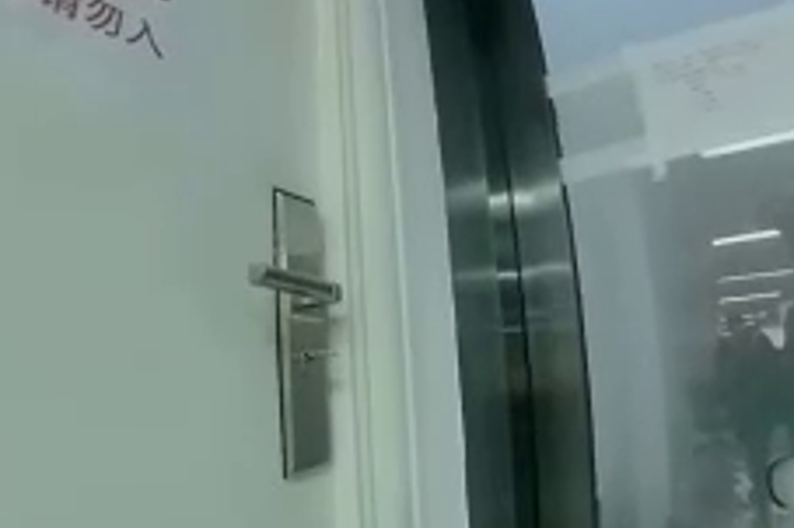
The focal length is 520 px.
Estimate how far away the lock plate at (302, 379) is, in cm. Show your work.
Real size ≈ 34.0 cm
Edge pixels: (281, 189), (325, 465)
Size in pixels = √((325 − 281)² + (465 − 189)²) = 279 px
Depth = focal length × real size / size in pixels = 520 × 34.0 / 279 = 63.4 cm
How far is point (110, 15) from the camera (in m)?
0.445
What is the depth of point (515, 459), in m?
0.917
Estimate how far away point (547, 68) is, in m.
0.986
